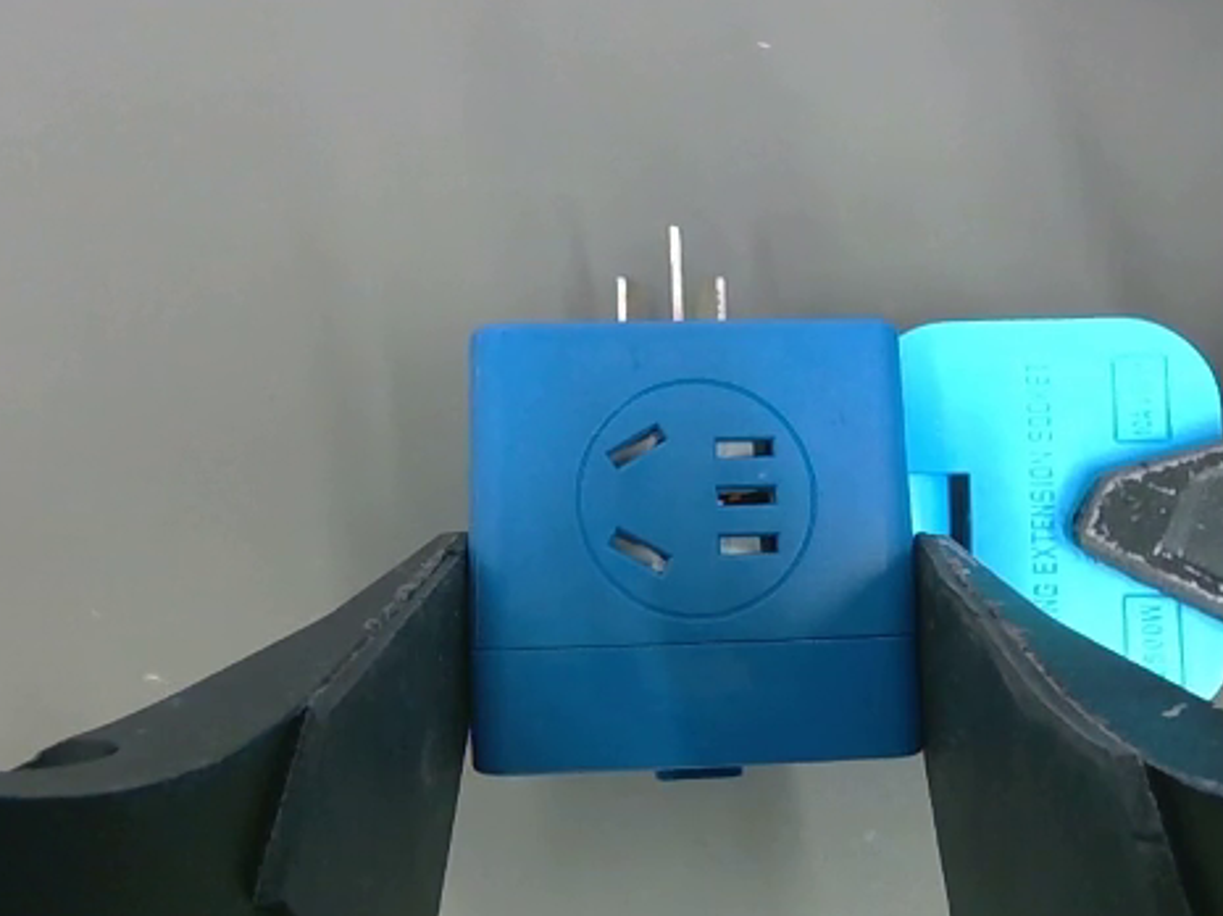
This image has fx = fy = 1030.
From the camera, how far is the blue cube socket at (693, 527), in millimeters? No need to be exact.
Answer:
Depth: 132 millimetres.
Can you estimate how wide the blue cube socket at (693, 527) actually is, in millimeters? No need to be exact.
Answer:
I'd estimate 56 millimetres.
